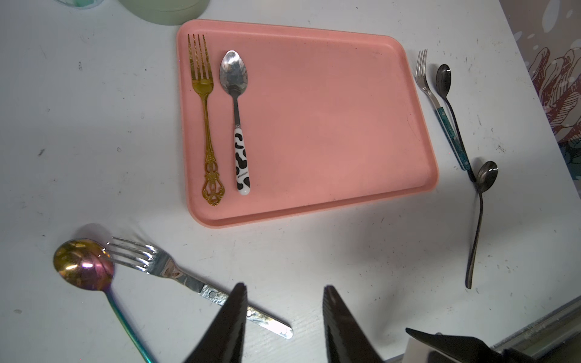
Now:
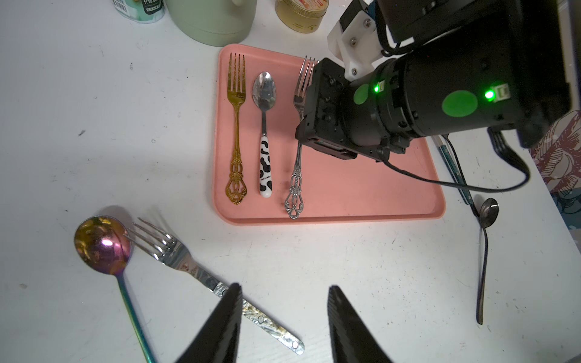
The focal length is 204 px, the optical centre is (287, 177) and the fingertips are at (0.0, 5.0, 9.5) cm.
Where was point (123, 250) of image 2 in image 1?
[105, 269]
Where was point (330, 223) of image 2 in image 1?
[313, 212]
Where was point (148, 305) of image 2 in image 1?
[140, 313]
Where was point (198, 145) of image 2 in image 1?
[168, 148]
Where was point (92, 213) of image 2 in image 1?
[69, 235]
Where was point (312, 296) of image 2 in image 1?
[299, 284]
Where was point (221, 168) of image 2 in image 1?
[194, 169]
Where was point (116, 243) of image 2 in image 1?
[97, 264]
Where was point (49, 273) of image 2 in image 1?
[39, 296]
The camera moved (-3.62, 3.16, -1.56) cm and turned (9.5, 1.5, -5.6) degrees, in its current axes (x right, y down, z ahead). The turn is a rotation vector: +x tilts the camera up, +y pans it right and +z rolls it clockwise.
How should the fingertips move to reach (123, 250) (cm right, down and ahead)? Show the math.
Match in image 1: (105, 269)
Lens distortion: small
With the camera's turn undone = (105, 269) rotated by (-9.5, -1.5, 5.6) degrees = (67, 295)
Disparity in x = 67 - 123 = -56 px
Pixels from centre = 67 - 287 = -220 px
Depth = (focal length × move right - pixels from centre × move ahead) / disparity = (204 × (-3.62) - (-220) × (-1.56)) / (-56) = (-738.48 - 343.2) / (-56) = -1081.68 / (-56) = 19.3 cm
Right of the camera ≈ -15.5 cm
Down from the camera ≈ 6.5 cm
Offset = (right, down, depth) - fingertips = (-15.5, 6.5, 19.3) - (0.0, 5.0, 9.5) = (-15.5, 1.5, 9.8) cm
Is that point where the fingertips would close? no
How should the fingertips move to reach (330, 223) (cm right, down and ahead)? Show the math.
Match in image 1: (313, 212)
Lens distortion: small
With the camera's turn undone = (313, 212) rotated by (-9.5, -1.5, 5.6) degrees = (303, 250)
Disparity in x = 303 - 330 = -27 px
Pixels from centre = 303 - 287 = 16 px
Depth = (focal length × move right - pixels from centre × move ahead) / disparity = (204 × (-3.62) - 16 × (-1.56)) / (-27) = (-738.48 - (-24.96)) / (-27) = -713.52 / (-27) = 26.4 cm
Right of the camera ≈ 5.6 cm
Down from the camera ≈ 5.6 cm
Offset = (right, down, depth) - fingertips = (5.6, 5.6, 26.4) - (0.0, 5.0, 9.5) = (5.6, 0.6, 16.9) cm
Is that point where the fingertips would close? no
